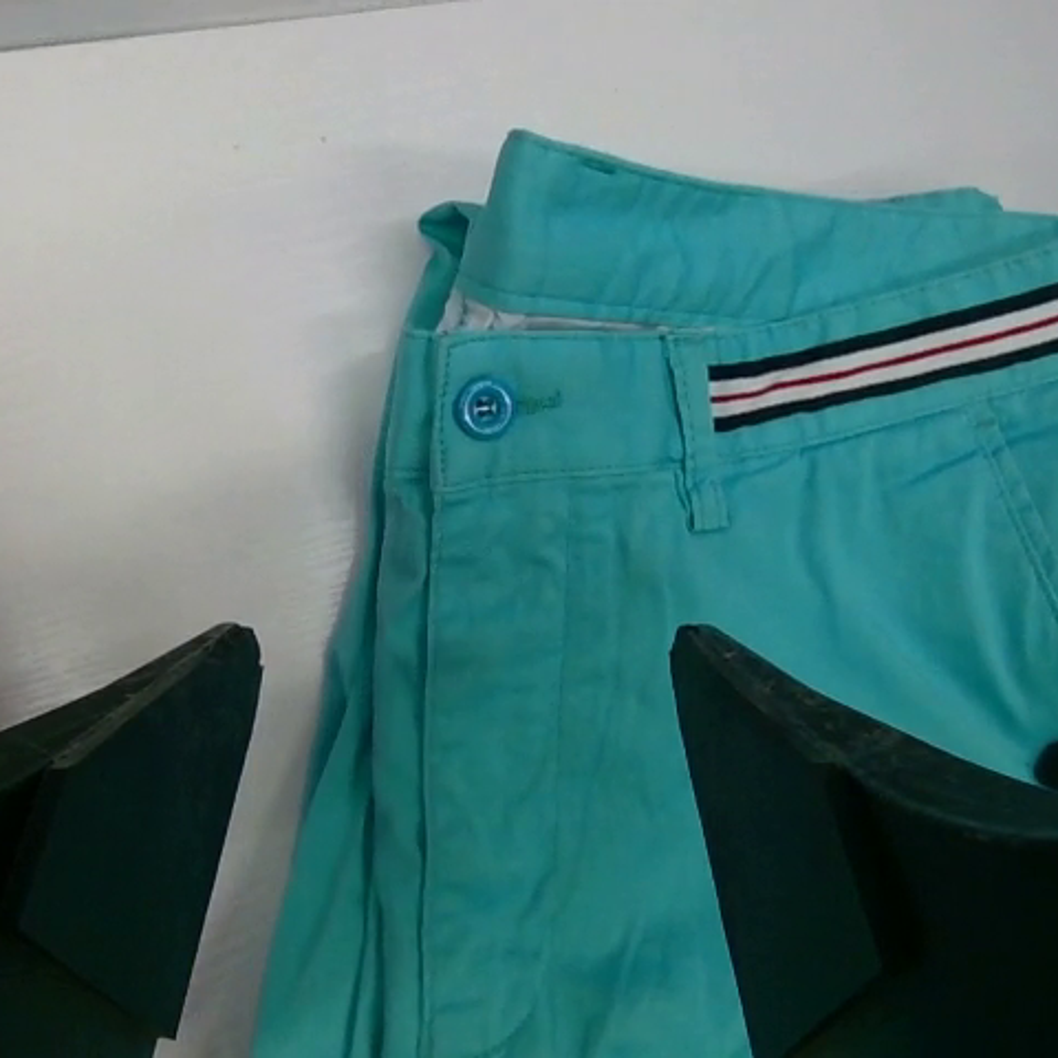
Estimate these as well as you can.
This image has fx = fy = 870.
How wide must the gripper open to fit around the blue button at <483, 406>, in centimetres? The true width of the blue button at <483, 406> is 1.5 centimetres.
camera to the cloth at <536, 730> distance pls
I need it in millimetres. The camera sees the cloth at <536, 730> at a depth of 212 millimetres.
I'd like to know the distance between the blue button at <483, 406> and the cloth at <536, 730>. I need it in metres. As the crow flies, the blue button at <483, 406> to the cloth at <536, 730> is 0.080 metres.
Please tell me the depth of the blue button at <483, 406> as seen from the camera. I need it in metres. Seen from the camera, the blue button at <483, 406> lies at a depth of 0.208 metres.
